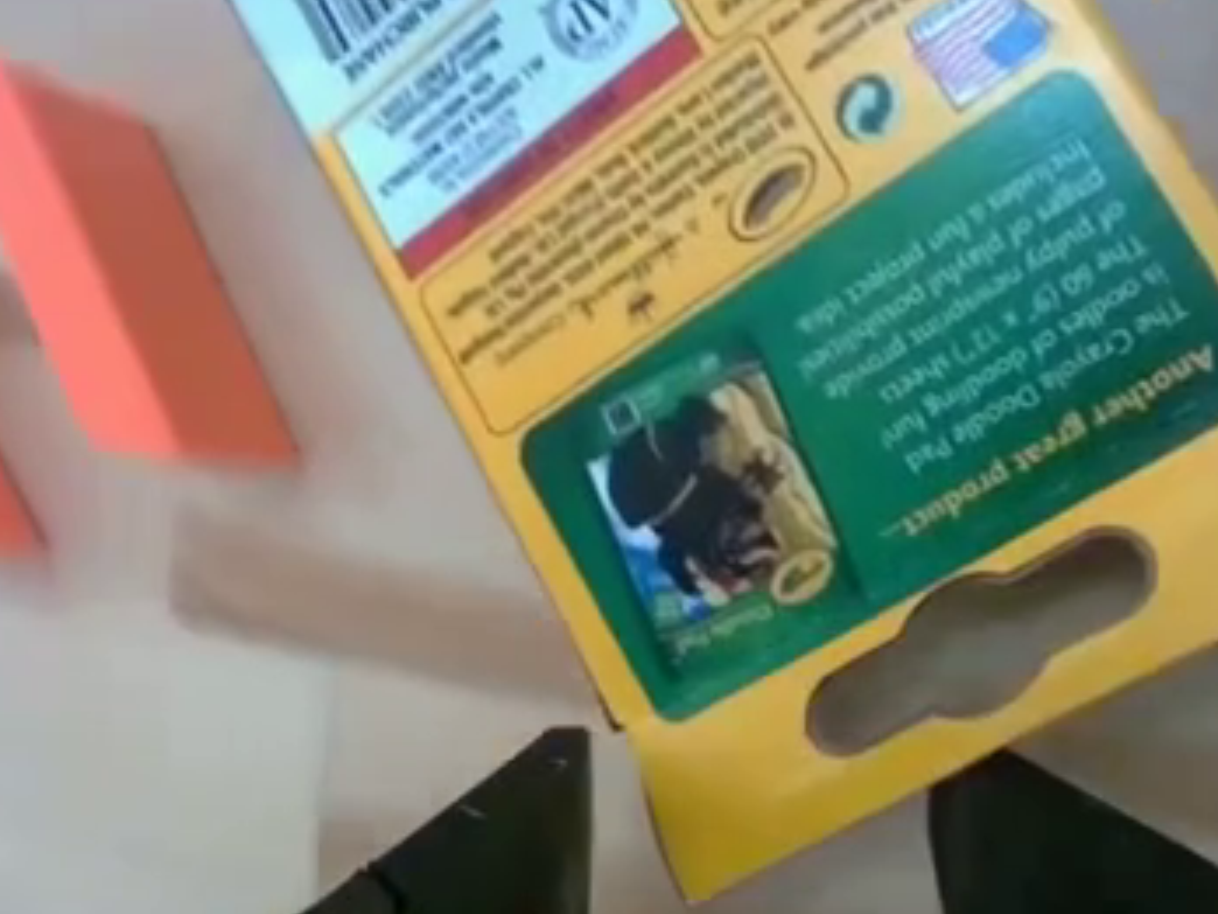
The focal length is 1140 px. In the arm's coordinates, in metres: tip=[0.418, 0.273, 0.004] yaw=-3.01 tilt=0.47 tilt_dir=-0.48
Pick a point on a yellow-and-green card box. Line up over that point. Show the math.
Yellow-and-green card box: at (845, 313)
Going straight down, the gripper lands at: (766, 775)
Gap right in the image ≈ 0.008 m
Gap up in the image ≈ 0.042 m
Image right, in the arm's axes = (cos(yaw), sin(yaw)) = (cos(-3.01), sin(-3.01)) = (-0.991, -0.131)
Image up, in the arm's axes = (-sin(yaw), cos(yaw)) = (0.131, -0.991)
Move = gap right * image right + gap up * image up = 0.008 * (-0.991, -0.131) + 0.042 * (0.131, -0.991) = (-0.002, -0.043) m
Goal = tip + move = (0.418, 0.273) + (-0.002, -0.043) = (0.416, 0.230) m
Length of the move = sqrt((-0.002)^2 + (-0.043)^2) = 0.043 m
Lined up already (within 0.02 m)? 0.043 >= 0.02, so no
